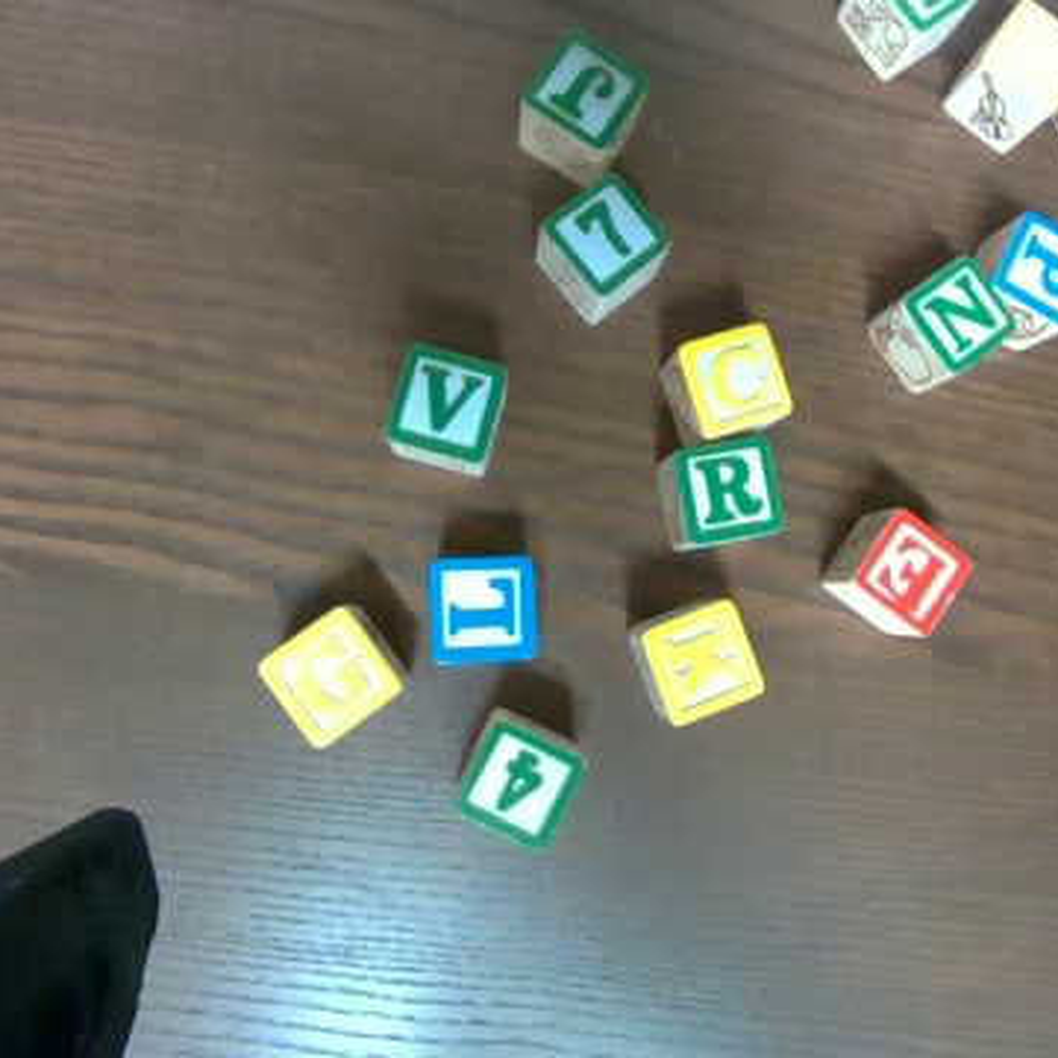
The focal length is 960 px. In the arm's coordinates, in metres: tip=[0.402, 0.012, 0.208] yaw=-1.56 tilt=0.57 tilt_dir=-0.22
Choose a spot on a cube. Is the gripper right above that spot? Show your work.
Cube: at (330, 674)
Where the gripper would land: (514, 709)
Error right in the image ≈ -0.052 m
Error up in the image ≈ 0.010 m
Image right, in the arm's axes = (cos(yaw), sin(yaw)) = (cos(-1.56), sin(-1.56)) = (0.011, -1.000)
Image up, in the arm's axes = (-sin(yaw), cos(yaw)) = (1.000, 0.011)
Move = error right · image right + error up · image up = -0.052 · (0.011, -1.000) + 0.010 · (1.000, 0.011) = (0.009, 0.052) m
New position = tip + move = (0.402, 0.012) + (0.009, 0.052) = (0.411, 0.064) m
Length of the move = √(0.009² + 0.052²) = 0.053 m
Lined up (within 0.02 m)? 0.053 ≥ 0.02, so no
